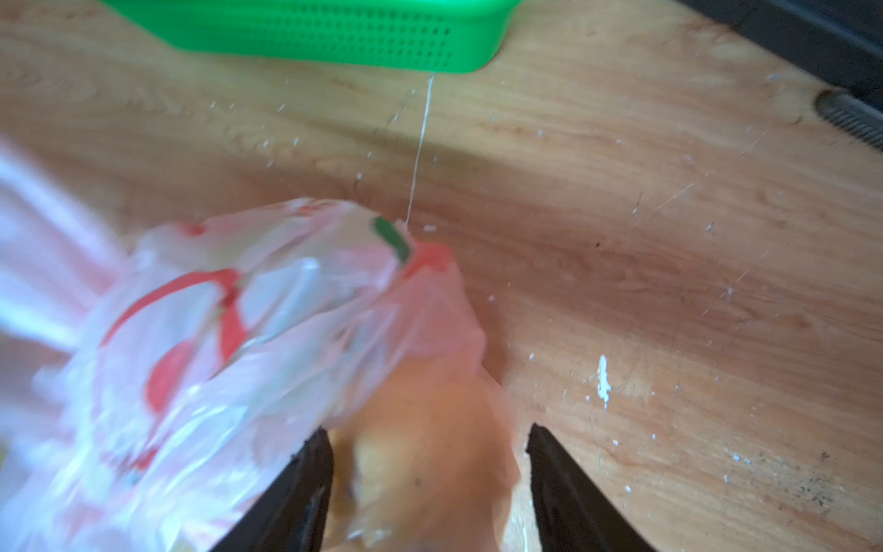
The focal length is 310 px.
(1) How far is the green basket at (430, 35) from where the fingertips are? Measure in centimetres. Answer in a sentence.
Solution: The fingertips are 21.8 cm from the green basket at (430, 35).
